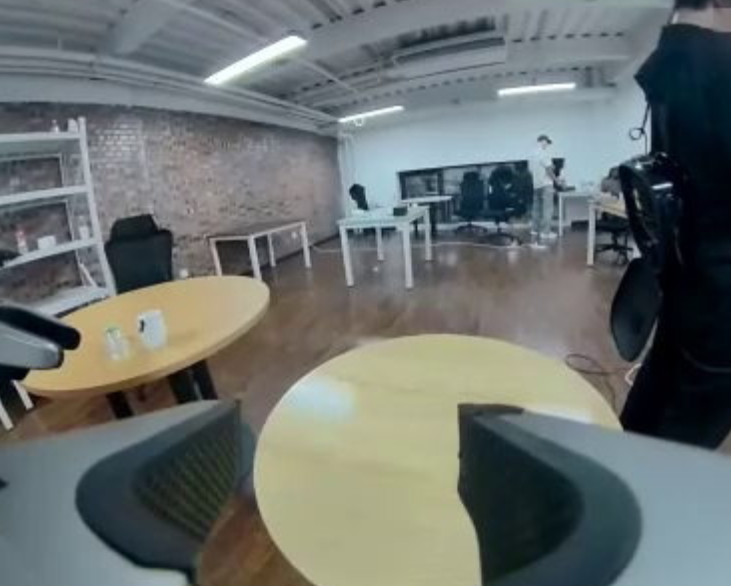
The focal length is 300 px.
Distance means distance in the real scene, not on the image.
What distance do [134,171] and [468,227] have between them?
5.368 metres

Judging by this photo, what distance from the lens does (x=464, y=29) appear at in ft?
8.857

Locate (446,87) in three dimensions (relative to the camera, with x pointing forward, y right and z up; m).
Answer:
(4.497, 1.465, 3.551)

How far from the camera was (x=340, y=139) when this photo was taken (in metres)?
5.680

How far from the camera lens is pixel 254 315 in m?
0.894

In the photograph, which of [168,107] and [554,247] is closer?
[168,107]

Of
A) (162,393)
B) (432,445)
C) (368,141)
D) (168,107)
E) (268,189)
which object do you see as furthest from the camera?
(368,141)

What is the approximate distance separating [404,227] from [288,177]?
2.979 metres

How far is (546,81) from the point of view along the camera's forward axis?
3.909m

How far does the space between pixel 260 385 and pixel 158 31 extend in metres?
3.268

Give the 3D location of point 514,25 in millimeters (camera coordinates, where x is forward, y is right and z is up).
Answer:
(2547, 1806, 3054)

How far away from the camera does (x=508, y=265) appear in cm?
338.2

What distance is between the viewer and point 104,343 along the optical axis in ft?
2.481

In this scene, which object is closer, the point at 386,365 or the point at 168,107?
the point at 386,365

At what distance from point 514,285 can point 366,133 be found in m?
4.342

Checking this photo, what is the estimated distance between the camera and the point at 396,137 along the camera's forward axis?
5.282m

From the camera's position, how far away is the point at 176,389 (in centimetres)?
88.2

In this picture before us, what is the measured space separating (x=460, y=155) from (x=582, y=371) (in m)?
4.584

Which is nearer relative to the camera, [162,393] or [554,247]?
[162,393]

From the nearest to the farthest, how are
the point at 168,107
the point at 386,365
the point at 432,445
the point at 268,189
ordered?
the point at 432,445, the point at 386,365, the point at 168,107, the point at 268,189

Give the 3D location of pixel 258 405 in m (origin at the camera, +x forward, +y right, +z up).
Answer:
(1.598, -0.586, -0.633)

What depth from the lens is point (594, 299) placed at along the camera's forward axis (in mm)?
2263

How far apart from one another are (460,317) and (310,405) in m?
1.987
